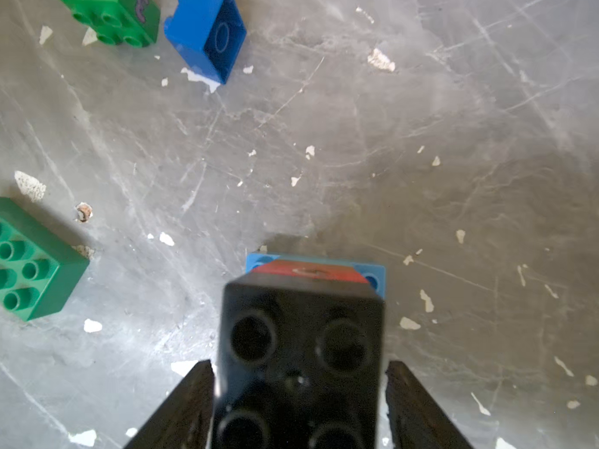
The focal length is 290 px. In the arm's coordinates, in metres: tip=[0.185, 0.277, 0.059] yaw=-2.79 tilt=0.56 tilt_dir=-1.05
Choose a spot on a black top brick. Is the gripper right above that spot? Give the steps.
Black top brick: at (299, 375)
Going straight down, the gripper lands at: (295, 378)
Offset right in the image ≈ 0.004 m
Offset up in the image ≈ 0.010 m
Image right, in the arm's axes = (cos(yaw), sin(yaw)) = (cos(-2.79), sin(-2.79)) = (-0.939, -0.344)
Image up, in the arm's axes = (-sin(yaw), cos(yaw)) = (0.344, -0.939)
Move = offset right × image right + offset up × image up = 0.004 × (-0.939, -0.344) + 0.010 × (0.344, -0.939) = (0.000, -0.011) m
Target = tip + move = (0.185, 0.277) + (0.000, -0.011) = (0.185, 0.266) m
Distance to move = √(0.000² + (-0.011)²) = 0.011 m
Lined up (within 0.02 m)? 0.011 < 0.02, so yes
